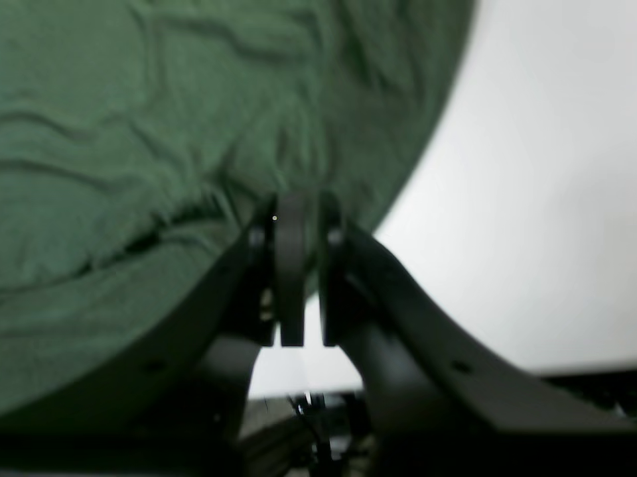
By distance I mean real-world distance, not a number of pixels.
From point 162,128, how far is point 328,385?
0.251 m

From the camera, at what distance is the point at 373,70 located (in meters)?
0.251

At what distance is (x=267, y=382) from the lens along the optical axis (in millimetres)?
218

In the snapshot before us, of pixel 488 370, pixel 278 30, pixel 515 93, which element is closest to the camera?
pixel 488 370

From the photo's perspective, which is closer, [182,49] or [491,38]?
[491,38]

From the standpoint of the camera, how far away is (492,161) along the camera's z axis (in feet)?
0.668

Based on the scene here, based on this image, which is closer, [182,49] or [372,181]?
[372,181]

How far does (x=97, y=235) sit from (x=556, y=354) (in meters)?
0.336

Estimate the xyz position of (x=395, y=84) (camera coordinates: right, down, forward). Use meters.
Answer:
(0.052, -0.103, 0.241)

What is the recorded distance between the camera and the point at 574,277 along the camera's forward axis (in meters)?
0.171

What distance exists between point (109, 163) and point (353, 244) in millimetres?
312

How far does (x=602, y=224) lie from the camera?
0.171 metres

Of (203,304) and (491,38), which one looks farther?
(491,38)

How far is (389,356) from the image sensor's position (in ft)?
0.231

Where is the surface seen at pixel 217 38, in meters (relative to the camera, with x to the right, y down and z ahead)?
(-0.087, -0.173, 0.316)

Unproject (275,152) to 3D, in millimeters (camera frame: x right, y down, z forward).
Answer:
(-31, -62, 263)

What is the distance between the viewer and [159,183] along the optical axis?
299 mm

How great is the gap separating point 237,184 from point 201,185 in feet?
0.120

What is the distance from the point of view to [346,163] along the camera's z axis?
239mm

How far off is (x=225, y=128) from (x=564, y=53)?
0.753 ft

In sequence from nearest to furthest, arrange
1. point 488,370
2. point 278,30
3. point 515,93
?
1. point 488,370
2. point 515,93
3. point 278,30

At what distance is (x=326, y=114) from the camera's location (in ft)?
0.839

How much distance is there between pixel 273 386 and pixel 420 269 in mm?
110
